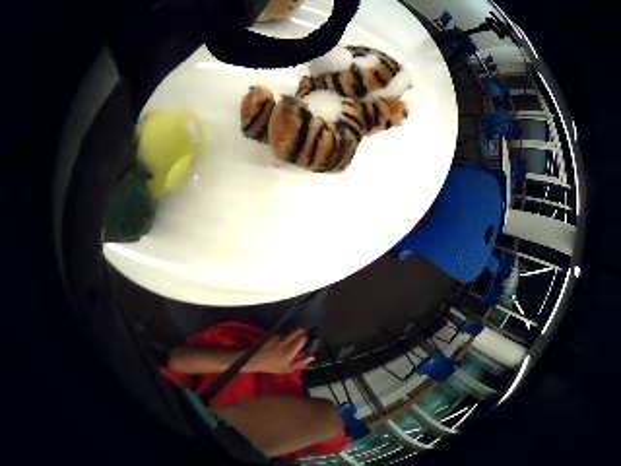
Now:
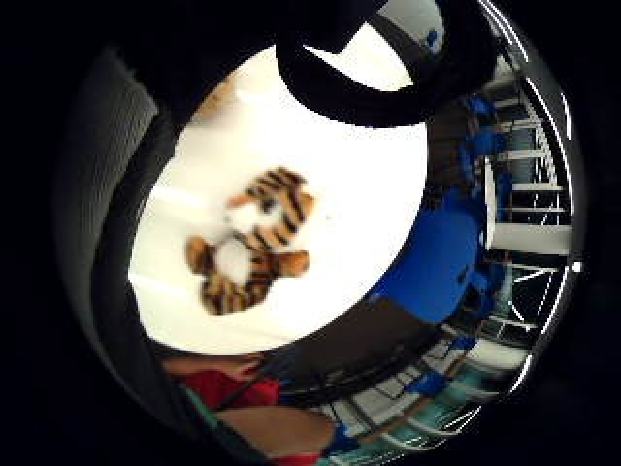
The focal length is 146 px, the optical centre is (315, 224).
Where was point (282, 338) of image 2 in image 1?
[335, 263]
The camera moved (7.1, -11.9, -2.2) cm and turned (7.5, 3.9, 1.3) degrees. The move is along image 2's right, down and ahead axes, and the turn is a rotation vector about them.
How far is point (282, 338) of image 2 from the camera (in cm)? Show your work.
Match in image 1: (335, 263)
Lens distortion: too large to triangulate
Estimated depth ≈ 20.4 cm
